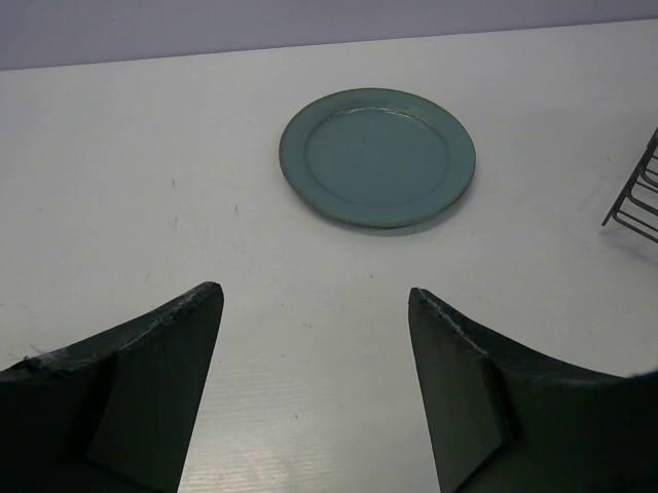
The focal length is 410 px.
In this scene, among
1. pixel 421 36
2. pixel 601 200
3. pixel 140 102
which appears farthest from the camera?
pixel 421 36

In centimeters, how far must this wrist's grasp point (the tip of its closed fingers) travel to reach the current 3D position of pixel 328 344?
20.6

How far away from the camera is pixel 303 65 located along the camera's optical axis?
57.6 centimetres

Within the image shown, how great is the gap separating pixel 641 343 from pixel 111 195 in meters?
0.536

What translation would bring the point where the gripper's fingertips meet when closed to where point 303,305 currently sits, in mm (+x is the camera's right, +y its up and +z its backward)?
(-17, -33, -216)

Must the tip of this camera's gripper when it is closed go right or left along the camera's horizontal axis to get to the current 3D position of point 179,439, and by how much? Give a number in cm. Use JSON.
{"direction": "left", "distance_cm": 3.5}

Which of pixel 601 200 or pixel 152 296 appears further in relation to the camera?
pixel 601 200

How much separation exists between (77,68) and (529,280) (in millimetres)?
659

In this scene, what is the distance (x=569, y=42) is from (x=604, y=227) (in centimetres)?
36.2

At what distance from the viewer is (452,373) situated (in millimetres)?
95

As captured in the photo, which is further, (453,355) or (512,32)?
(512,32)

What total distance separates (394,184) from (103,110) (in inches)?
15.50

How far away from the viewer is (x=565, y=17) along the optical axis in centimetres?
63.1

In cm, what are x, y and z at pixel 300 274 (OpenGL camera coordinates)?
(-2.7, -2.3, -38.4)

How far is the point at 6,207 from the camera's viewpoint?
0.433m

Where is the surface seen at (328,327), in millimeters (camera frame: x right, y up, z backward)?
(0, -67, -354)

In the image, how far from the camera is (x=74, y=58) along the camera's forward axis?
0.583 metres

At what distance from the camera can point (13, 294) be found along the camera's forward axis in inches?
14.71

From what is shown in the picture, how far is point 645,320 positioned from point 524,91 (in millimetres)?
333

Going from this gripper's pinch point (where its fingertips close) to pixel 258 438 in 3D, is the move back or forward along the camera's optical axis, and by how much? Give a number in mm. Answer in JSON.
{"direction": "forward", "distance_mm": 155}

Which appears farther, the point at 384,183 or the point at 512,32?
the point at 512,32

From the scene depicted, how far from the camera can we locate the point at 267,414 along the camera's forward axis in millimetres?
314

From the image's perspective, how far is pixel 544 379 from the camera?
0.064m

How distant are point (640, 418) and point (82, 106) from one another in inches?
25.22

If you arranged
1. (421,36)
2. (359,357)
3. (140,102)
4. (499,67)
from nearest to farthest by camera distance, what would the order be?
(359,357) < (140,102) < (499,67) < (421,36)

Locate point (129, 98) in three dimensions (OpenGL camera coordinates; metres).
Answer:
(-0.269, 0.205, -0.539)

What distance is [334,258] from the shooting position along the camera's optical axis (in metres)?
0.394
